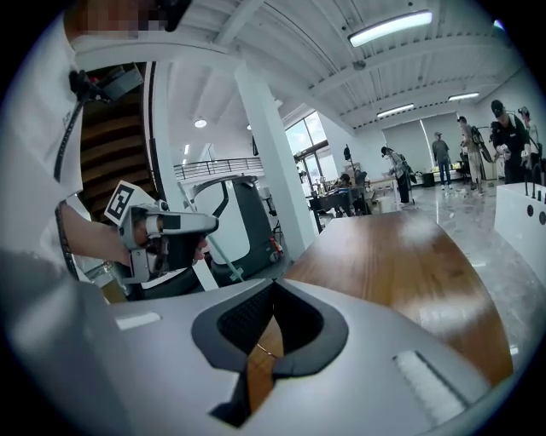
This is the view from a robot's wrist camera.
> which is nearer, the spot at pixel [217, 204] or the spot at pixel [244, 324]
Answer in a sentence.
Looking at the spot at pixel [217, 204] and the spot at pixel [244, 324], the camera sits closer to the spot at pixel [244, 324].
> nearer the camera? the spot at pixel [200, 150] or the spot at pixel [222, 282]
Answer in a sentence.
Between the spot at pixel [200, 150] and the spot at pixel [222, 282], the one that comes first in depth is the spot at pixel [222, 282].
> Which one is closer to the lens, the spot at pixel [310, 156] or the spot at pixel [166, 231], in this image? Answer in a sentence.
Looking at the spot at pixel [310, 156] and the spot at pixel [166, 231], the camera sits closer to the spot at pixel [166, 231].
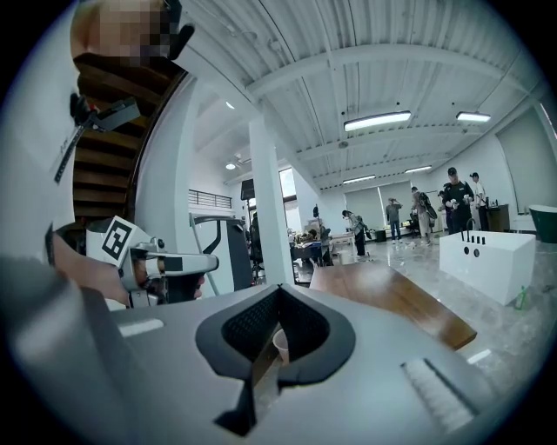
> which is nearer, the spot at pixel [355, 173] or the spot at pixel [332, 199]
Answer in a sentence.
Looking at the spot at pixel [355, 173] and the spot at pixel [332, 199], the camera sits closer to the spot at pixel [355, 173].
> nearer the camera? the spot at pixel [261, 129] or the spot at pixel [227, 210]
Answer in a sentence.
Between the spot at pixel [261, 129] and the spot at pixel [227, 210], the one that comes first in depth is the spot at pixel [261, 129].
> Which one is closer to the lens, the spot at pixel [172, 137] or the spot at pixel [183, 295], in this image? Answer in a sentence.
Looking at the spot at pixel [172, 137] and the spot at pixel [183, 295], the camera sits closer to the spot at pixel [183, 295].
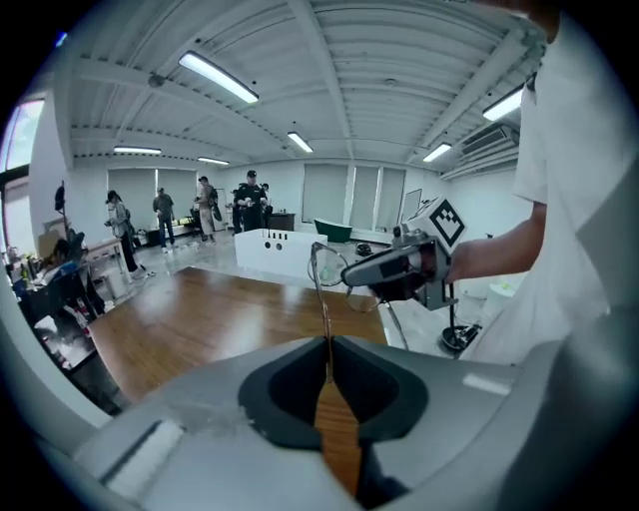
> which is nearer, the spot at pixel [404, 146] or the spot at pixel [372, 125]
Answer in a sentence.
Looking at the spot at pixel [404, 146] and the spot at pixel [372, 125], the camera sits closer to the spot at pixel [372, 125].
> nearer the camera? the spot at pixel [279, 276] or the spot at pixel [315, 228]
Answer in a sentence.
Between the spot at pixel [279, 276] and the spot at pixel [315, 228], the one that comes first in depth is the spot at pixel [279, 276].
> Which one is closer to the lens, the spot at pixel [425, 291] or the spot at pixel [259, 320], in this image? Answer in a sentence.
Looking at the spot at pixel [425, 291] and the spot at pixel [259, 320], the camera sits closer to the spot at pixel [425, 291].
